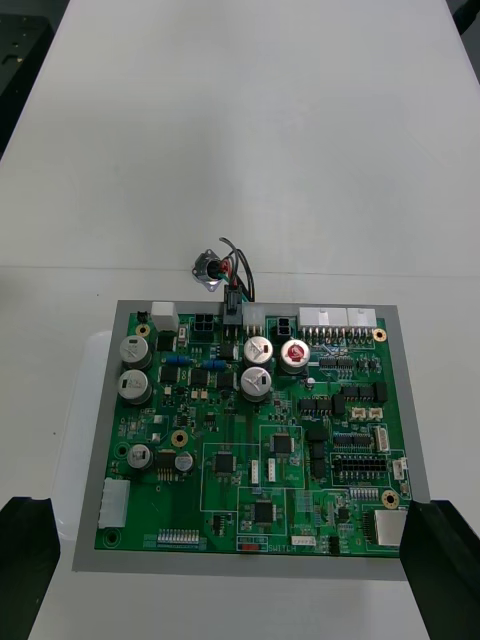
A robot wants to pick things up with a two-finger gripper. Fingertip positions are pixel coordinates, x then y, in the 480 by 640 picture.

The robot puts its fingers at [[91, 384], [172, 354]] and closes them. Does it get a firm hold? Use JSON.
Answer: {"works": false, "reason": "slips"}

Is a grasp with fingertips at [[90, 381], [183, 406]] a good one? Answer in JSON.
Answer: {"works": true}

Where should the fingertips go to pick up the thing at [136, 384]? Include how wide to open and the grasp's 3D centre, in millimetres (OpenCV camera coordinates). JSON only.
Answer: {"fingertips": [[96, 406], [179, 376]], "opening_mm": 53, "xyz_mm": [-59, 43, 242]}

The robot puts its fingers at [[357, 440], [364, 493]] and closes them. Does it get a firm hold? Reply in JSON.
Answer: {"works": true}

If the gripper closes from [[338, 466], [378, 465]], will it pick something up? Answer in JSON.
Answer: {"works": false, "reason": "finger_hits_object"}

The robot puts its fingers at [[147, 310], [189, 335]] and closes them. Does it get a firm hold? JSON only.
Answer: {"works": true}

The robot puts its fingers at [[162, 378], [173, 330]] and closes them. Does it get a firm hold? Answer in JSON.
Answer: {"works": false, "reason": "finger_hits_object"}

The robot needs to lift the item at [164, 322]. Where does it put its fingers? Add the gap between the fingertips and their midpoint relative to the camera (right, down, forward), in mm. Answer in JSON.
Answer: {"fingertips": [[159, 348], [185, 304]], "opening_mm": 35, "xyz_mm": [-40, 3, 259]}

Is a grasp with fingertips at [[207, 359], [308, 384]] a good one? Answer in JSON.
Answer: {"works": false, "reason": "blocked"}

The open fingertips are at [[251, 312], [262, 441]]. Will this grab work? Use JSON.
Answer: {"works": true}

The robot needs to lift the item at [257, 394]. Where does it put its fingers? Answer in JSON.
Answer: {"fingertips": [[254, 432], [257, 319]]}

